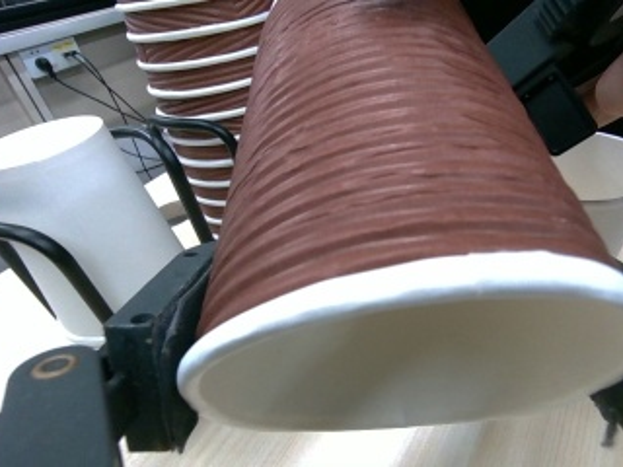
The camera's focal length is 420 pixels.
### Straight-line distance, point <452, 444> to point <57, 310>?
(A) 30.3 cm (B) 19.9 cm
(B)

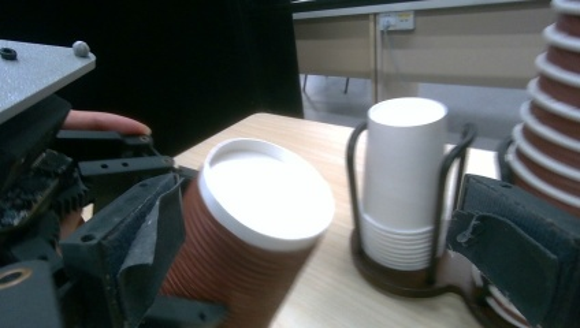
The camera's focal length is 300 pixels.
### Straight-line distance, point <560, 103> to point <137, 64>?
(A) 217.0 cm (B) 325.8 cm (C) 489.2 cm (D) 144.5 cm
(D)

